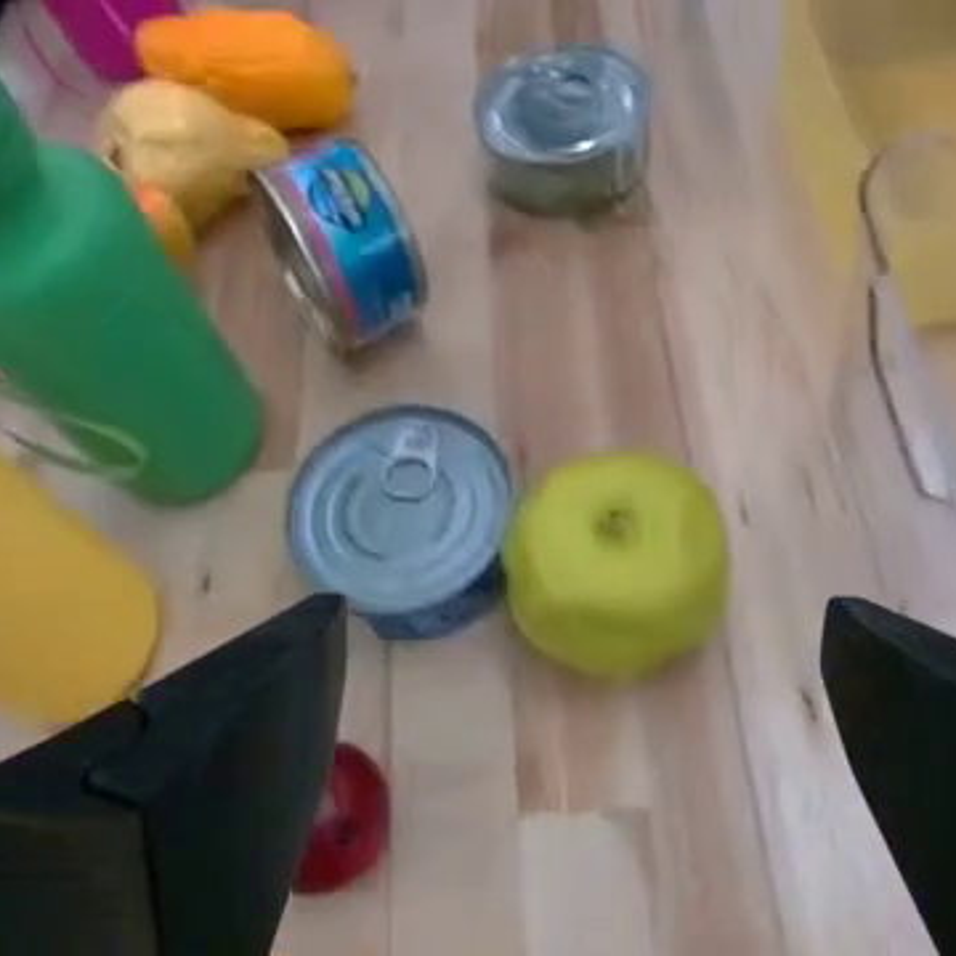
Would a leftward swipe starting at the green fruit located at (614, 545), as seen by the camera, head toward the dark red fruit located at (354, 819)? yes
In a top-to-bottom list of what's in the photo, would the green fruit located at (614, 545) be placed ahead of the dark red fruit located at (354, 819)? yes
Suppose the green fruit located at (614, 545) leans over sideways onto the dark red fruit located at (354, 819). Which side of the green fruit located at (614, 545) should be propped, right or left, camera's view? left
